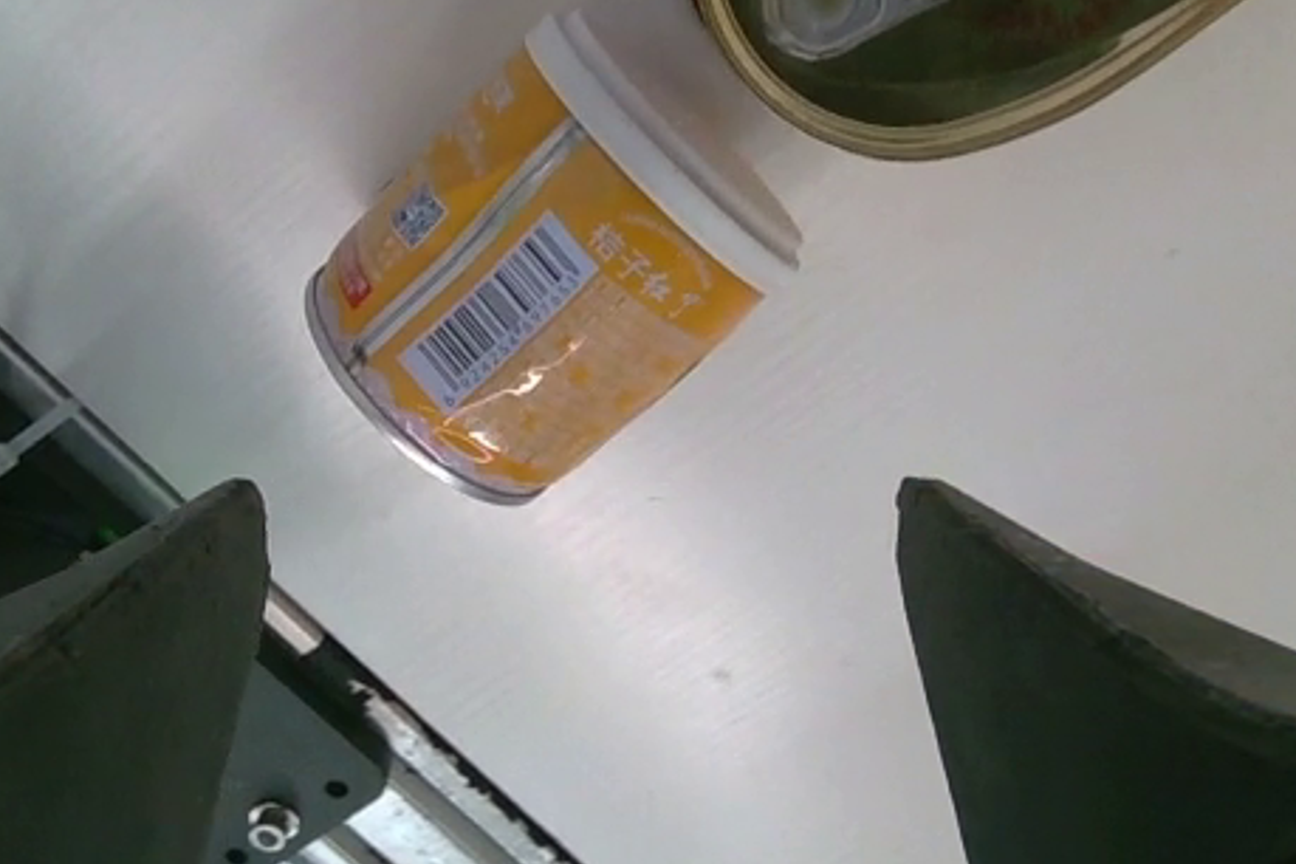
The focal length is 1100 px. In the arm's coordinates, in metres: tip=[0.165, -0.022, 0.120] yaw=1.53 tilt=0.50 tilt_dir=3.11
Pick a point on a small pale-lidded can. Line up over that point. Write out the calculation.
Small pale-lidded can: pixel (583, 232)
Spot straight below the gripper: (584, 378)
Error right in the picture ~ 0.000 m
Error up in the picture ~ 0.027 m
Picture right, in the arm's axes = (cos(yaw), sin(yaw)) = (cos(1.53), sin(1.53)) = (0.041, 0.999)
Picture up, in the arm's axes = (-sin(yaw), cos(yaw)) = (-0.999, 0.041)
Move = error right * picture right + error up * picture up = 0.000 * (0.041, 0.999) + 0.027 * (-0.999, 0.041) = (-0.027, 0.001) m
Goal = tip + move = (0.165, -0.022) + (-0.027, 0.001) = (0.138, -0.021) m
Distance to move = sqrt((-0.027)**2 + 0.001**2) = 0.027 m
Lined up to begin with (within 0.02 m)? 0.027 >= 0.02, so no
